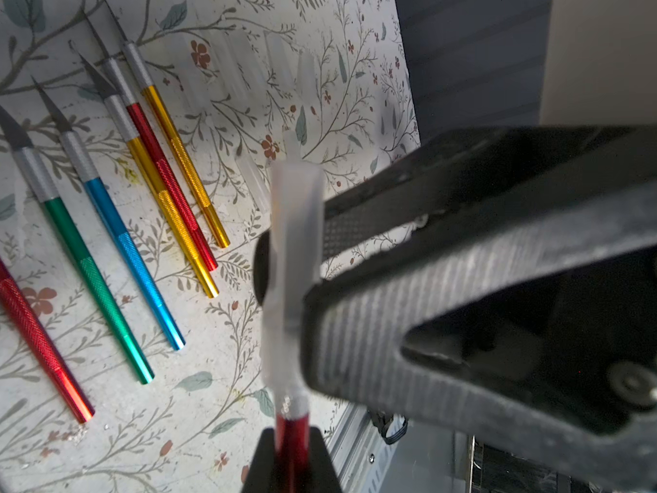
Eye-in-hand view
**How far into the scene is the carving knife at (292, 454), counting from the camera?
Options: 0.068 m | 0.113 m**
0.068 m

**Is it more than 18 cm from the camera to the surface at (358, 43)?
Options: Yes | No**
Yes

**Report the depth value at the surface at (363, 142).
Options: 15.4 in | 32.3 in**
15.4 in

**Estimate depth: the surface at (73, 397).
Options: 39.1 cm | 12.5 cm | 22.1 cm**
12.5 cm

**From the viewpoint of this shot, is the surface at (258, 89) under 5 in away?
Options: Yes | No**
No

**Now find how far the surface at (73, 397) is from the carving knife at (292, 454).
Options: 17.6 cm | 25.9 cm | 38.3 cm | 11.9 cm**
11.9 cm

